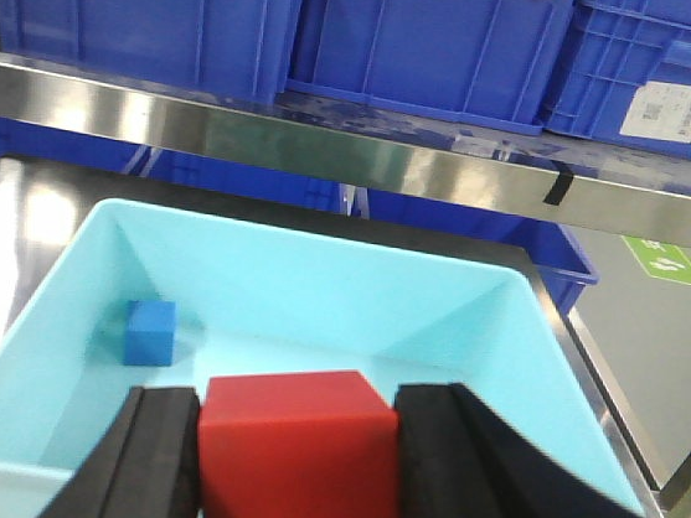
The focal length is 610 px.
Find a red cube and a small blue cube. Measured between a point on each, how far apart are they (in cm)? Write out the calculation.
Red cube: pixel (300, 477), depth ≈ 10.0 cm
Small blue cube: pixel (151, 317), depth ≈ 43.3 cm
Gap across the image ≈ 10.1 cm
Depth gap = 43.3 - 10.0 = 33.3 cm
Straight-line distance = sqrt(gap across the image^2 + depth gap^2) = sqrt(10.1^2 + 33.3^2) = 34.8 cm
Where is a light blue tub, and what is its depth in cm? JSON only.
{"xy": [273, 299], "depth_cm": 47.2}
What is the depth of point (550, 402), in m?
0.378
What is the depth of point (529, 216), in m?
0.674
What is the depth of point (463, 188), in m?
0.661
